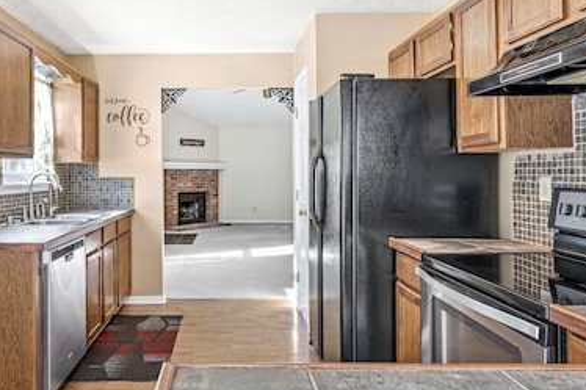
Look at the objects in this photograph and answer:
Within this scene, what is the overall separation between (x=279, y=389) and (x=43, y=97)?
3648 millimetres

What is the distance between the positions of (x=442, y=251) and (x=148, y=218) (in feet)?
9.46

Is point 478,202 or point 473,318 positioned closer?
point 473,318

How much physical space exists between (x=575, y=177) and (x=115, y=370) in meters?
2.63

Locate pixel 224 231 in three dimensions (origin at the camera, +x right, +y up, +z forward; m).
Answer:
(-1.34, -0.69, 9.31)

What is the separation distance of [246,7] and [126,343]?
2.47 meters

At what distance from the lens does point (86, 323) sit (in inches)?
120

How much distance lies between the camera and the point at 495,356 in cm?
166

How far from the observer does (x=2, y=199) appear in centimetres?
308

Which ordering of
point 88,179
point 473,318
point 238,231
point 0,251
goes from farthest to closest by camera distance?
point 238,231 > point 88,179 > point 0,251 > point 473,318

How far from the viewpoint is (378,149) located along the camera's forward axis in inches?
101

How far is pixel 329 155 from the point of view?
286cm

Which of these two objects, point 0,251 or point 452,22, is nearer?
point 0,251

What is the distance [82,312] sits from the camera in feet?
9.51

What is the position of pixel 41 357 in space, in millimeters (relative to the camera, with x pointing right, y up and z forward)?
(-1240, -806, 2285)

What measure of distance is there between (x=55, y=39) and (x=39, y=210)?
56.4 inches

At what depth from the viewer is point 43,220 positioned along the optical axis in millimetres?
3378

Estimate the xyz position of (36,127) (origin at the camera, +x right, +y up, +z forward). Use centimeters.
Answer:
(-203, 53, 356)

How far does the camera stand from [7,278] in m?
2.19

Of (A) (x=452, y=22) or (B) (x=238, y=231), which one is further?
(B) (x=238, y=231)

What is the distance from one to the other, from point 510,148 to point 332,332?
4.49 feet

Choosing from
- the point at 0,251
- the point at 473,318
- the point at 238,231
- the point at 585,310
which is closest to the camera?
the point at 585,310

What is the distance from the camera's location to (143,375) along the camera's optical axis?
9.43 ft
